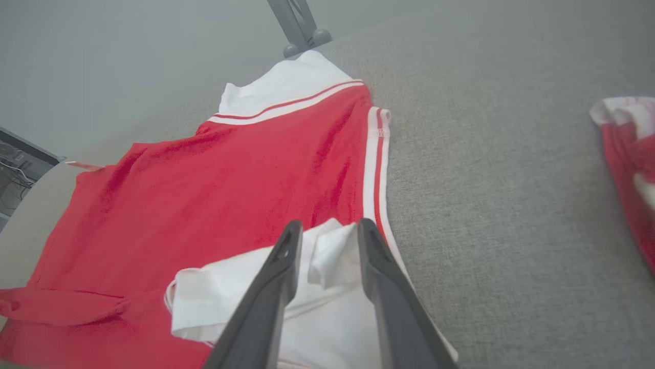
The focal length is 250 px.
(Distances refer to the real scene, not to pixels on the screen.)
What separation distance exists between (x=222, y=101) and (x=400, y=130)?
19.4 cm

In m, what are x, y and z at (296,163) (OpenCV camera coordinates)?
(-0.023, -0.015, 0.193)

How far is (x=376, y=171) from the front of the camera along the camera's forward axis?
0.551ft

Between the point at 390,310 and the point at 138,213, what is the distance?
0.841 feet

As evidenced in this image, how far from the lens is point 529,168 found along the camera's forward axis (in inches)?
5.35

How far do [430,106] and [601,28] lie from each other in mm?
132

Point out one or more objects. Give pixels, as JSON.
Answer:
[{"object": "white sleeve", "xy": [332, 250]}]

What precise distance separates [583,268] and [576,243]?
0.037 feet

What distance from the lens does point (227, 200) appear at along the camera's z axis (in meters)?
0.202

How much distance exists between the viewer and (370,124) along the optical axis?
0.185 m

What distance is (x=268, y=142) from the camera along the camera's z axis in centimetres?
21.6

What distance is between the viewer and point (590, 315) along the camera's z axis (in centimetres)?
9.7

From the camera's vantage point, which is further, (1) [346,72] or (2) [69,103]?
(2) [69,103]

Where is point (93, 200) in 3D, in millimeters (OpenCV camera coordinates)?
(-249, 19, 262)

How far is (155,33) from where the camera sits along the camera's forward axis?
530 millimetres

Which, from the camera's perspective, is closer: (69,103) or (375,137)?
(375,137)

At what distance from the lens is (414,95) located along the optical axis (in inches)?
7.69

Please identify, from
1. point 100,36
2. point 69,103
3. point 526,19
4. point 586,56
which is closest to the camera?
point 586,56
